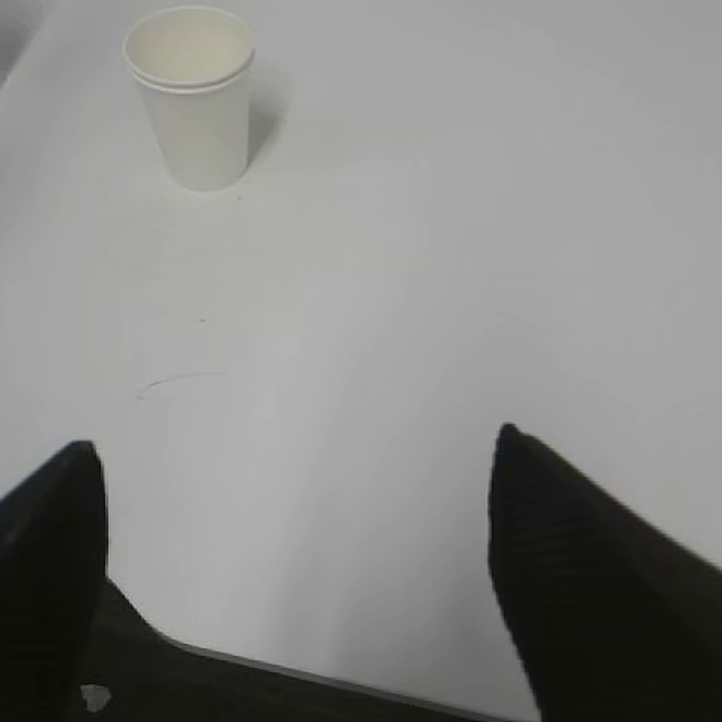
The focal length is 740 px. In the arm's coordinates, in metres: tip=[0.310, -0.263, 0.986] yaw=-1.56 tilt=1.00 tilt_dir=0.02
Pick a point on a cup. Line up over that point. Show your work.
Cup: at (194, 95)
Going straight down, the gripper lands at: (295, 696)
Gap right in the picture ≈ -0.051 m
Gap up in the picture ≈ 0.279 m
Picture right, in the arm's axes = (cos(yaw), sin(yaw)) = (cos(-1.56), sin(-1.56)) = (0.011, -1.000)
Picture up, in the arm's axes = (-sin(yaw), cos(yaw)) = (1.000, 0.011)
Move = gap right * picture right + gap up * picture up = -0.051 * (0.011, -1.000) + 0.279 * (1.000, 0.011) = (0.278, 0.054) m
New position = tip + move = (0.310, -0.263) + (0.278, 0.054) = (0.588, -0.209) m
Length of the move = sqrt(0.278^2 + 0.054^2) = 0.283 m
Lined up before the move (within 0.02 m)? 0.283 >= 0.02, so no
